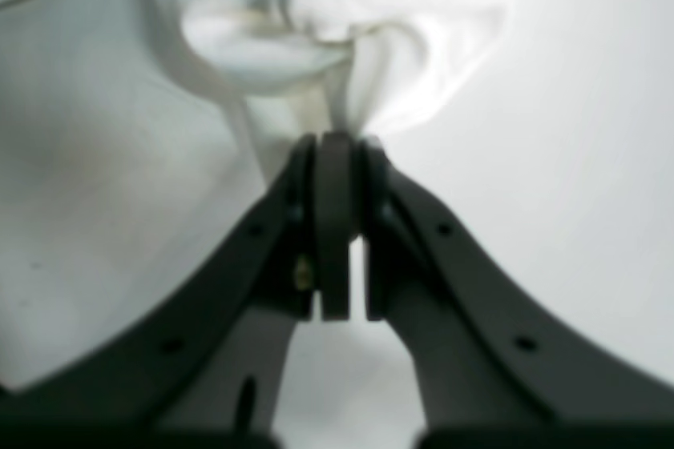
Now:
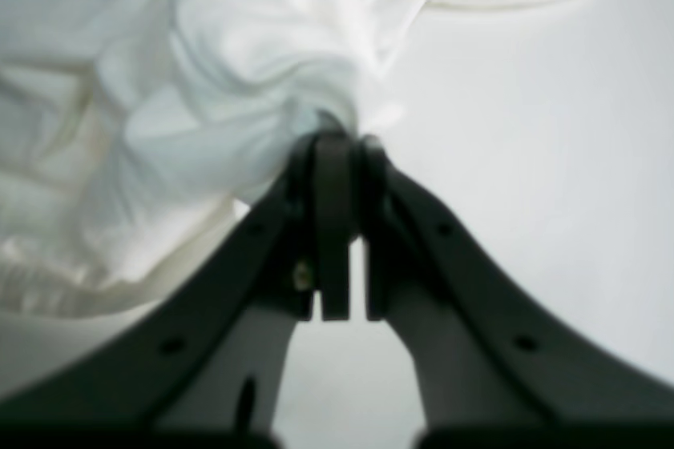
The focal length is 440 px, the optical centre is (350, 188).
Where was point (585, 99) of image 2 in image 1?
out of view
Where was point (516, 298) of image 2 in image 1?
on the gripper
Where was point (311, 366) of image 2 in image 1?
[578, 105]
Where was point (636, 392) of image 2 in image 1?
on the gripper
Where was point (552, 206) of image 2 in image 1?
out of view
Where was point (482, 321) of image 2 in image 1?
on the gripper
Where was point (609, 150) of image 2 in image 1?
out of view
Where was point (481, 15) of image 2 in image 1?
out of view
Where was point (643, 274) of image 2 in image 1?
out of view
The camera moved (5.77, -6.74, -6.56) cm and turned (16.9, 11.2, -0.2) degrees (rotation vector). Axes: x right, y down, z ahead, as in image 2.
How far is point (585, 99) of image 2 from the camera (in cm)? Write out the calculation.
Match in image 1: out of view, so can't triangulate
Depth ≈ 26.8 cm
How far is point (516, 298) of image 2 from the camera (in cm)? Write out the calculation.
Match in image 1: it moves with the camera, so can't triangulate
Depth ≈ 6.6 cm
